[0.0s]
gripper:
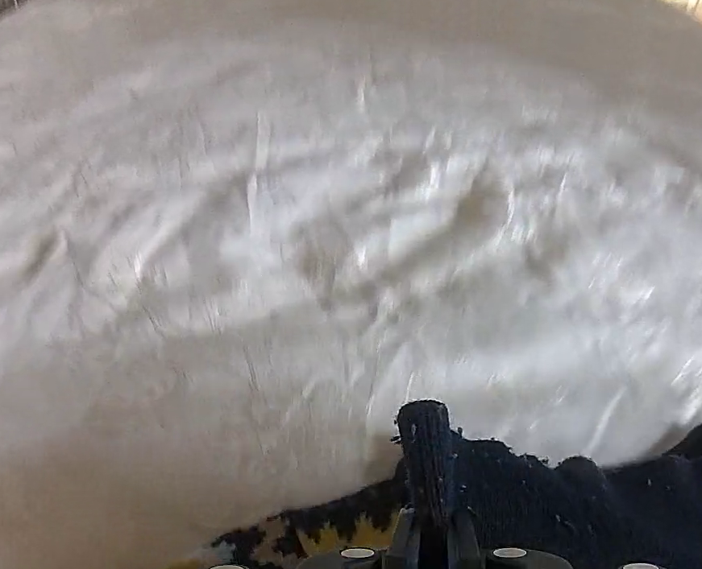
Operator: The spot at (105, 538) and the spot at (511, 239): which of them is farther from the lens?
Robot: The spot at (511, 239).
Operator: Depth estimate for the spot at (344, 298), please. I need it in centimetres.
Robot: 36.3 centimetres.
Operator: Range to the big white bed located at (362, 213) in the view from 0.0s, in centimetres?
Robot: 44.1 centimetres.
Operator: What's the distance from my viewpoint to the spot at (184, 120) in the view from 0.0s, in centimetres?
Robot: 56.1 centimetres.
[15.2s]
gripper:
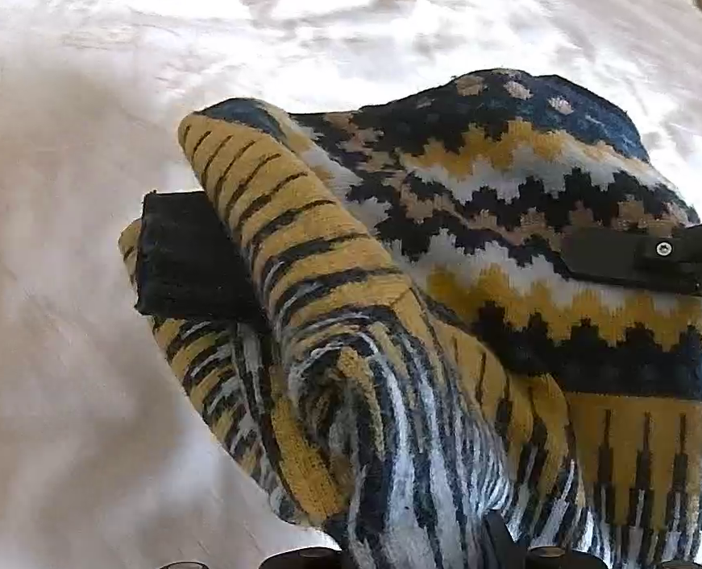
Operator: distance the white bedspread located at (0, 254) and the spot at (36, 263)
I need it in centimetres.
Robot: 1.6 centimetres.
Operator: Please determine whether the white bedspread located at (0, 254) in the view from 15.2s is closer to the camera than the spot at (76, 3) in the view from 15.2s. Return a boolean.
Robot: True
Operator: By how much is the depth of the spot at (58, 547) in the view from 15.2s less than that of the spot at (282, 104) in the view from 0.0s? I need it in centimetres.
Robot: 43.8 centimetres.
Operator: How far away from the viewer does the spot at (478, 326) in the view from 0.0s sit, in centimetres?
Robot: 34.6 centimetres.
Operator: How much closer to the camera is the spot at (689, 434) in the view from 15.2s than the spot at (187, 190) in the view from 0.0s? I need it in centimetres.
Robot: 29.9 centimetres.
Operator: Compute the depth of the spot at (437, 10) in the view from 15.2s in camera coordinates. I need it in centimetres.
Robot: 46.7 centimetres.
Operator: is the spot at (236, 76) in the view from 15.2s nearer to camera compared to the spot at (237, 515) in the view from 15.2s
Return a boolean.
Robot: False
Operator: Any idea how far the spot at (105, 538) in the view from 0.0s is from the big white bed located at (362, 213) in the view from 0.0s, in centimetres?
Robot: 29.1 centimetres.
